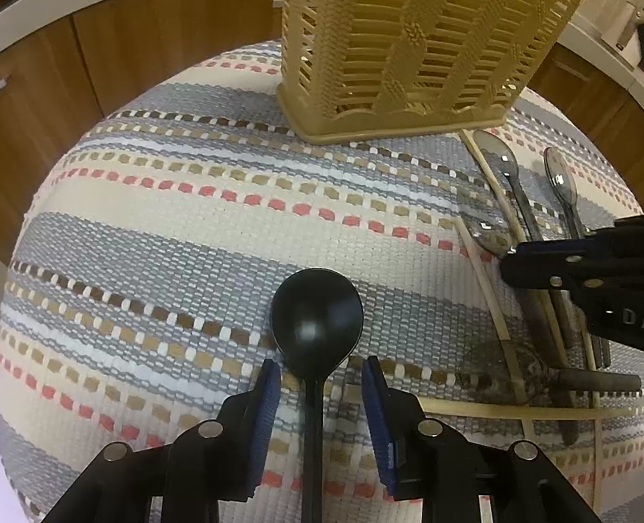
Straight-line distance, the black plastic spoon @ (x=316, y=331) to the point at (x=369, y=468)? Round it.
6cm.

Find a striped mat. Give the pixel, then the depth in centimeters.
(x=166, y=236), 15cm

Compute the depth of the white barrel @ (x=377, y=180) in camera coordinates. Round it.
Not in the image.

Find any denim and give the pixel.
Not in the image.

Give a pixel on the tan slatted utensil basket, and its distance along the optical axis in centimeters.
(x=422, y=37), 13cm

Compute the depth of the point at (x=400, y=372) in camera coordinates. Round it.
13cm.

